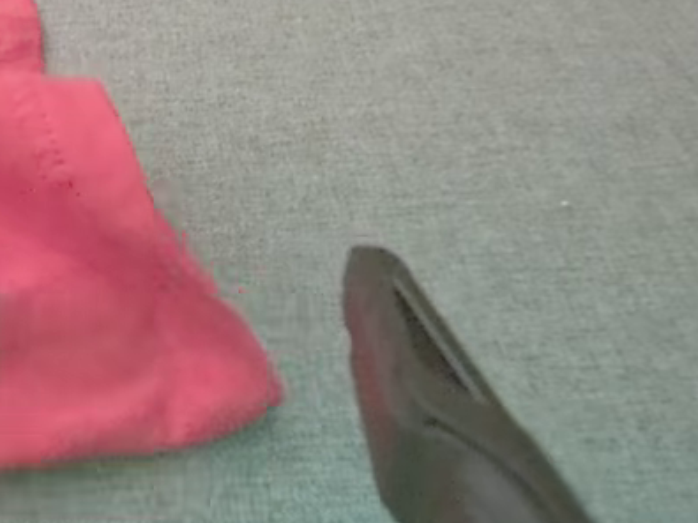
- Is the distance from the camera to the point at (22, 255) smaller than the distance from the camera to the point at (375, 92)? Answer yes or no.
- Yes
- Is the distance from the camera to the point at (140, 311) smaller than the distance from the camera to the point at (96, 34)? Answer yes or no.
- Yes
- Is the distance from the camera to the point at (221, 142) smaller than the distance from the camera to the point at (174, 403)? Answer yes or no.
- No
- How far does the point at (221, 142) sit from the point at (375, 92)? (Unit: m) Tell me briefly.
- Around 0.040 metres, point to point.
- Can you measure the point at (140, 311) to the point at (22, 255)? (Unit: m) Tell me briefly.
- Best guess: 0.024 metres.
